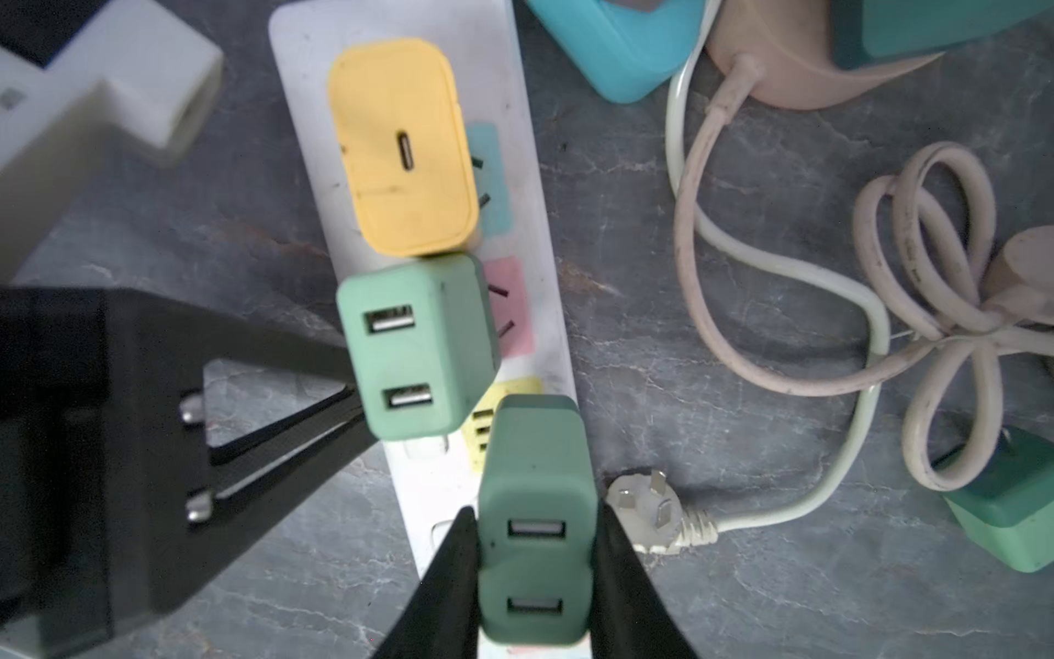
[request] Assuming the camera doesn't move, which way should the white power strip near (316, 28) be pushed sideways so it sits in the horizontal centre of the image?
[reply] right
[request] For the green plug near (539, 500), the stationary target, which direction must the white power strip be moved horizontally in the image?
[reply] right
[request] Considering the gripper fingers open to 7 cm, is the yellow plug near (393, 92) too wide to fit between them? Return a boolean.
[reply] false
[request] The white power strip stays put; to reach it, must the green plug near (539, 500) move farther from the camera or closer to it?
[reply] farther
